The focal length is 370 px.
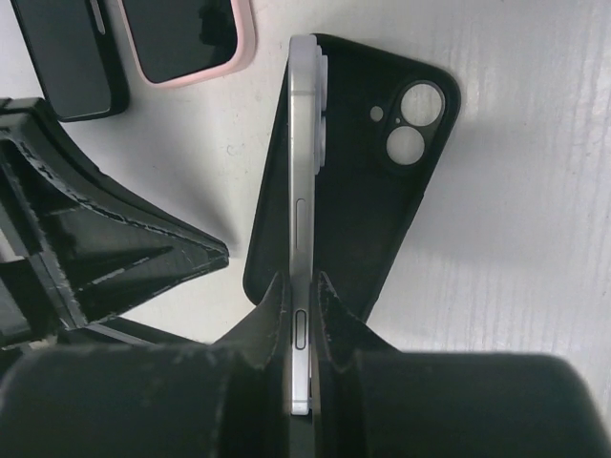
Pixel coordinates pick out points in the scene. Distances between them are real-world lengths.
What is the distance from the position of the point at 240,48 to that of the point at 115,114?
0.11 metres

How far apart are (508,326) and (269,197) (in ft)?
0.43

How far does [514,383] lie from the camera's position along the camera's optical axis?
0.105 feet

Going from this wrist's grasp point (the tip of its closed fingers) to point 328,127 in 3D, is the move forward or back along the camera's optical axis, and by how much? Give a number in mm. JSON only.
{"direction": "forward", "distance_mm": 20}

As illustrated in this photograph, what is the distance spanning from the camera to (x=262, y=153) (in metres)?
0.20

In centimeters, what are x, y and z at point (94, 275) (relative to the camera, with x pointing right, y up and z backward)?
(-10.2, -2.0, -17.8)

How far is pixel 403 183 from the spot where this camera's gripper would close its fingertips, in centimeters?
6.1

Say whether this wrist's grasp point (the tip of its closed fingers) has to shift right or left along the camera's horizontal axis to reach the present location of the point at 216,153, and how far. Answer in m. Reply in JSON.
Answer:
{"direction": "left", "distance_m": 0.050}

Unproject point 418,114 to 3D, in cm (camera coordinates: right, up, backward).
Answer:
(4.6, 4.9, -15.4)

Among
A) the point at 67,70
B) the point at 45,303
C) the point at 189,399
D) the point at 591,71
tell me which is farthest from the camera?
the point at 67,70

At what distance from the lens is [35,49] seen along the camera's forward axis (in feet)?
0.79

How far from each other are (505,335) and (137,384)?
0.573 feet

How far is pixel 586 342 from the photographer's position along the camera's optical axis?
0.499 ft

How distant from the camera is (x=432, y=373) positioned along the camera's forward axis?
0.106ft

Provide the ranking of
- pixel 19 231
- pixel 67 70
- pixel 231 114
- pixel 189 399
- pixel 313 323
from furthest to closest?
pixel 67 70, pixel 231 114, pixel 19 231, pixel 313 323, pixel 189 399

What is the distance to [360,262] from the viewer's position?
0.19 metres

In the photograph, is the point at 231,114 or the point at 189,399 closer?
the point at 189,399

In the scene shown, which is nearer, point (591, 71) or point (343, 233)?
point (591, 71)

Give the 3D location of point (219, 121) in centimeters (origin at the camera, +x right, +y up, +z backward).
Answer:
(-4.8, 6.1, -20.3)

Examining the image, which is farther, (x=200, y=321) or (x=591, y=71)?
(x=200, y=321)

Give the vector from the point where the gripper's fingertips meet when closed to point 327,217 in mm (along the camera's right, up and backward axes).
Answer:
(12, 26, -35)

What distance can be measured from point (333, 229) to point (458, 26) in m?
0.10

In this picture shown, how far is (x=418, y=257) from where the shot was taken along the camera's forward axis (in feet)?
0.57

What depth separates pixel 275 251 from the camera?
0.681 feet

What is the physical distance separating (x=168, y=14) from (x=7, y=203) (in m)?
0.12

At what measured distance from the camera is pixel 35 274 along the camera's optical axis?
0.528ft
